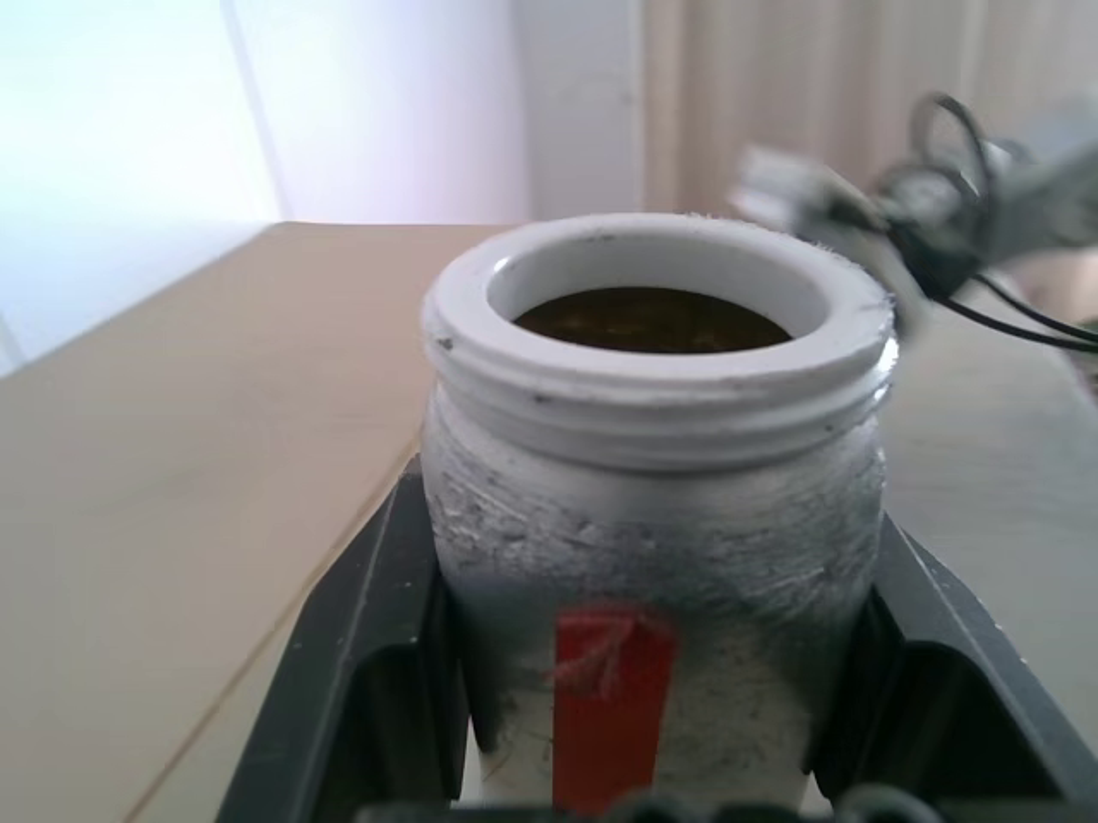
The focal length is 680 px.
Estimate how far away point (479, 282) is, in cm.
6.2
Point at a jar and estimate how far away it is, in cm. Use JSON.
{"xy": [699, 489], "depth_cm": 5.3}
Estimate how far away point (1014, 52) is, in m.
0.874
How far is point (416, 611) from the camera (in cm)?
6.1
